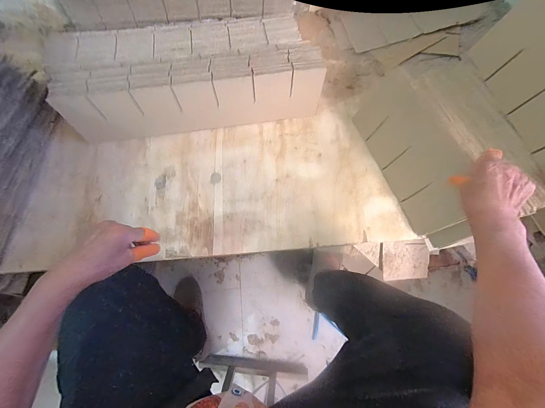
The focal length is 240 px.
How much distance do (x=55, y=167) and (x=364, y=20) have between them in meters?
0.91

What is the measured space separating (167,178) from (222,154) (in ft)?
0.45

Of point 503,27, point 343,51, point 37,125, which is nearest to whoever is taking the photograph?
point 503,27

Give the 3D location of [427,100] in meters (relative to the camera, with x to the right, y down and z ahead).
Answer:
(0.299, -0.200, 0.465)

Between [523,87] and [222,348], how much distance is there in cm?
91.1

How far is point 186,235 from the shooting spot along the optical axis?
505 millimetres

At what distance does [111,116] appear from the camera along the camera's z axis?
0.53 m

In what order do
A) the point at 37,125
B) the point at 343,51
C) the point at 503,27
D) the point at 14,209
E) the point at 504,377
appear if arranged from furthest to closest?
the point at 343,51, the point at 37,125, the point at 14,209, the point at 503,27, the point at 504,377

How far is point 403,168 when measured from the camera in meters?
0.50

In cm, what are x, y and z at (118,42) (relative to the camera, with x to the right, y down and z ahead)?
(-33.6, -35.3, 52.6)

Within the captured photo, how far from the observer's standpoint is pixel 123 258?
1.089 ft

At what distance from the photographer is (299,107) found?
1.928 feet

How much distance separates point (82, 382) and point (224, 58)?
0.62m

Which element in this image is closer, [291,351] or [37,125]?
[37,125]

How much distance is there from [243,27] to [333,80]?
263 mm

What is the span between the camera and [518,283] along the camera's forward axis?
26.0cm

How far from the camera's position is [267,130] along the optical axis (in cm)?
60.1

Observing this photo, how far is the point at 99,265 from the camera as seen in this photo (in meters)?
0.30

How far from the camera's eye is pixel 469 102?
1.495 ft

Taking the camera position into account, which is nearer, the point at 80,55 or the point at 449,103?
the point at 449,103

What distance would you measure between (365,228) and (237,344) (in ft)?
1.73

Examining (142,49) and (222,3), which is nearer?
(142,49)

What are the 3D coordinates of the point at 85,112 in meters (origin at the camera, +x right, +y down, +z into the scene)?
(-0.397, -0.196, 0.513)
